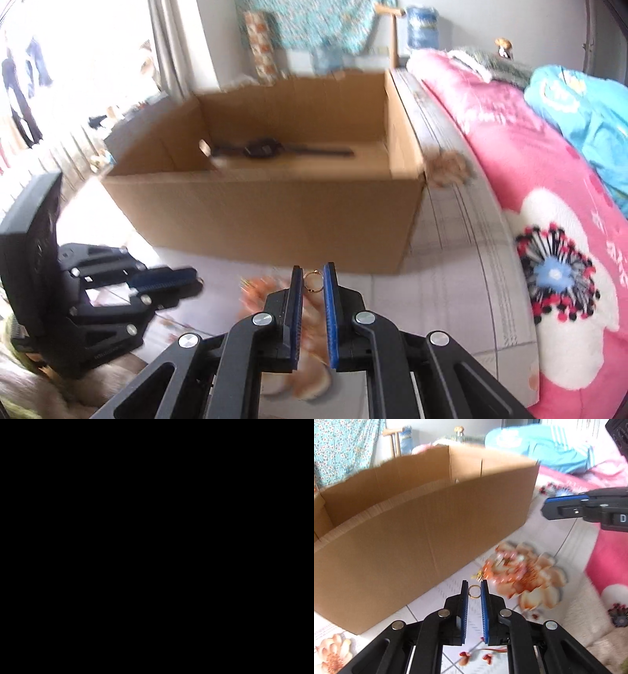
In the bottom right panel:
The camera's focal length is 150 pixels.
If I'm looking through this camera, how far away is the open cardboard box at (415, 529)?
A: 0.099 m
B: 0.052 m
A

Identify the one closer to the camera: the point at (495, 422) or the point at (572, 621).
A: the point at (572, 621)
B: the point at (495, 422)
A

Could you tell me how far apart the open cardboard box at (415, 529) and the point at (495, 422) really are?
A: 5.823 m
B: 2.966 m
C: 2.117 m
D: 4.156 m
B

Let me check the distance from the point at (407, 440) to the point at (563, 596).
A: 0.515 m
B: 2.090 m
C: 1.037 m
D: 4.209 m
B

